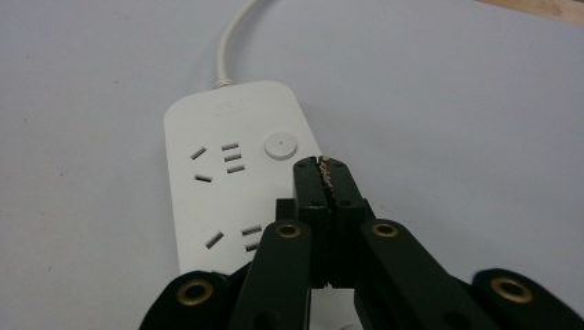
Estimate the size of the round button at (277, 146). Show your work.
Real size ≈ 1.4 cm
Edge pixels: (265, 146), (296, 146)
Size in pixels = 296 - 265 = 31 px
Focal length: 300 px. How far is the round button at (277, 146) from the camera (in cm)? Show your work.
Depth = focal length × real size / size in pixels = 300 × 1.4 / 31 = 13.5 cm
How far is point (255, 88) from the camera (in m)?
0.15
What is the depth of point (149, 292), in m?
0.13
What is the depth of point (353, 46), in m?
0.22
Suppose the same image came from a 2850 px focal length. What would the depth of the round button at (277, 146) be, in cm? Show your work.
Depth = focal length × real size / size in pixels = 2850 × 1.4 / 31 = 128.7 cm
